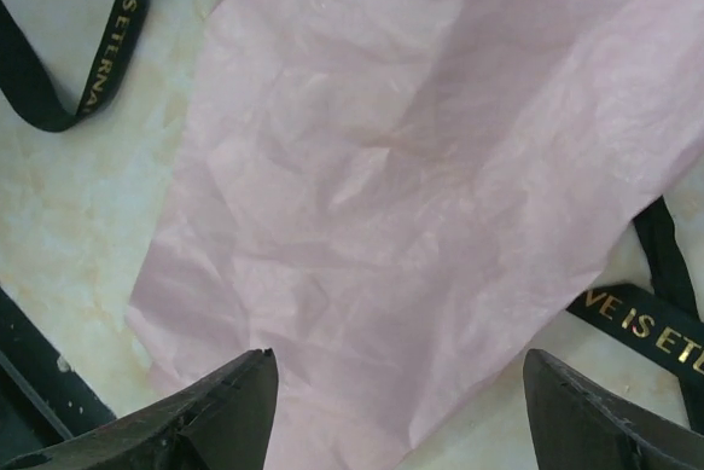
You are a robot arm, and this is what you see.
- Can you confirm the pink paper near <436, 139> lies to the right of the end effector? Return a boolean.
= True
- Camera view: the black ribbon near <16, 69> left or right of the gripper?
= left
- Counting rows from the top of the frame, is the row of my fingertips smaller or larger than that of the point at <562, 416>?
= Smaller
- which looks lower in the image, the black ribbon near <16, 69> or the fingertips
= The fingertips
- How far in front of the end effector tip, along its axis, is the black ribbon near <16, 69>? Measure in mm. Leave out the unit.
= 200
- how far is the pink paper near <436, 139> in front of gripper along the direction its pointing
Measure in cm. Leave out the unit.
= 8.6
